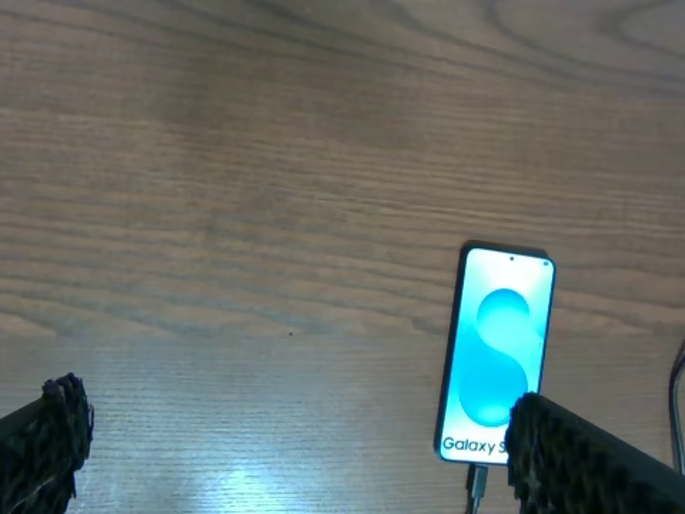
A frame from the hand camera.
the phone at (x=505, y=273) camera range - 342 mm
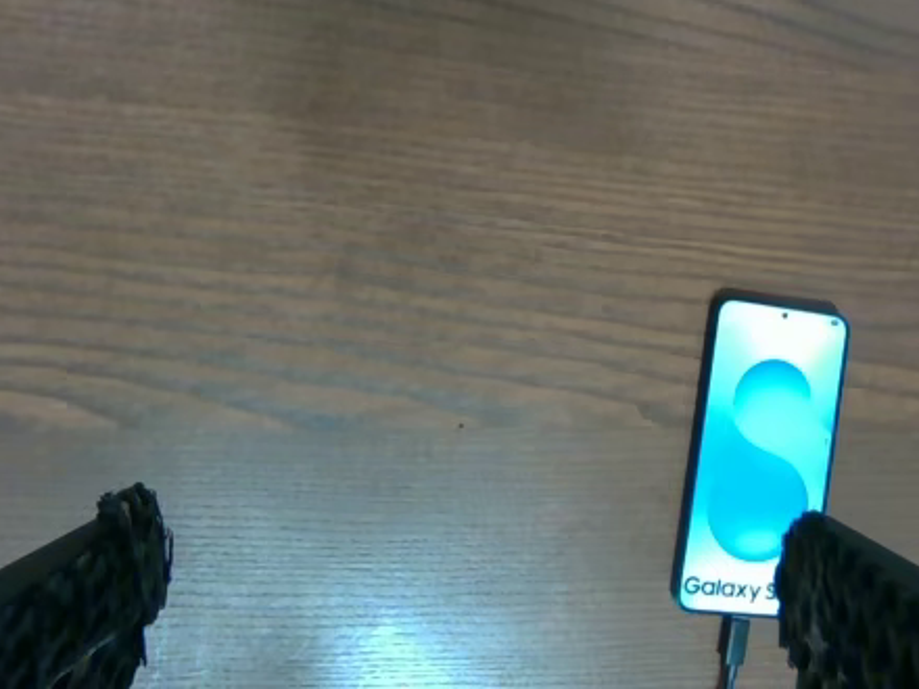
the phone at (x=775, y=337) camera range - 342 mm
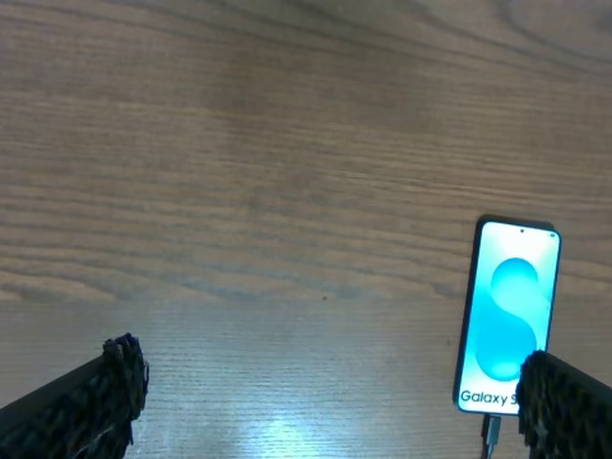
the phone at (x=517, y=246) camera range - 342 mm
